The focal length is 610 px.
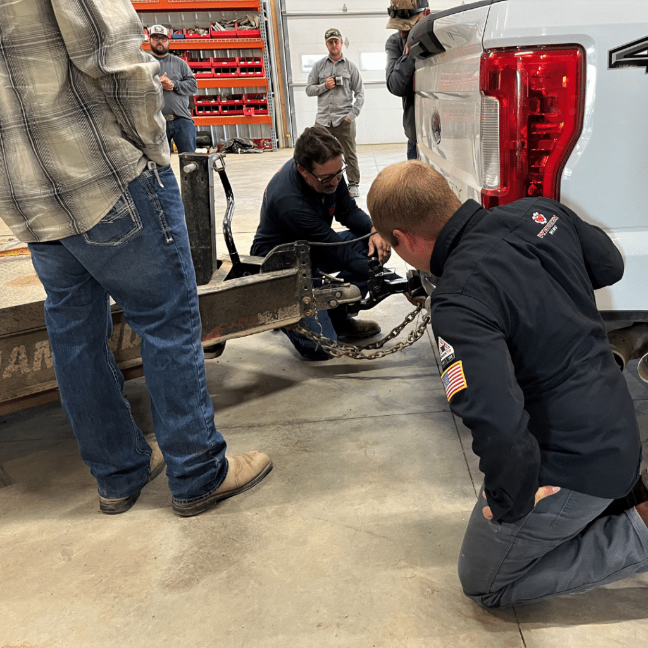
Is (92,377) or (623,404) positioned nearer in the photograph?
(623,404)

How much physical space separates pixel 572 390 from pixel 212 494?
1.32 metres

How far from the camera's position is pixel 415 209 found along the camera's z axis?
1431 millimetres

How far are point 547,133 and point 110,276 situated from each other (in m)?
1.31

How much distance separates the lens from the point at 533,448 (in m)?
1.28

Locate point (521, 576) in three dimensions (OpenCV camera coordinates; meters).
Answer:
(0.51, 0.66, 1.57)

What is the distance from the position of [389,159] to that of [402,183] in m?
10.1

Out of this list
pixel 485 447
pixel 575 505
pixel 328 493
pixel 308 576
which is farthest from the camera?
pixel 328 493

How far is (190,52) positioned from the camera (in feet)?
44.9

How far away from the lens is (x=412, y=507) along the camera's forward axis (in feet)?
6.85

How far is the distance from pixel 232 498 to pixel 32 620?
2.39ft

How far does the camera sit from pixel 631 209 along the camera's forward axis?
65.6 inches

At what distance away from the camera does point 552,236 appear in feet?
4.71

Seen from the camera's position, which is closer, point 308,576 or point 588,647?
point 588,647

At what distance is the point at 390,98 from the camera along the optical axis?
46.3 feet

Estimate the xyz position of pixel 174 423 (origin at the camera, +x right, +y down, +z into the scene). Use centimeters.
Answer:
(-50, 33, 203)

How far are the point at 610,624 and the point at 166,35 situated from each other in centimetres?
805

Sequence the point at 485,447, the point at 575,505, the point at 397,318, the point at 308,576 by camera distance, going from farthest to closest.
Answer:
the point at 397,318
the point at 308,576
the point at 575,505
the point at 485,447

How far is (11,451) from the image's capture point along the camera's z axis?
2639mm

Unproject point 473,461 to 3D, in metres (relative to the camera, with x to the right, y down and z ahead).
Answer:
(0.57, 0.53, 2.32)

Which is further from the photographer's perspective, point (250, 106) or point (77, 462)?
point (250, 106)

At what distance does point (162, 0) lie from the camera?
1316 cm

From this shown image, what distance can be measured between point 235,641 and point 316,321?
1.75m
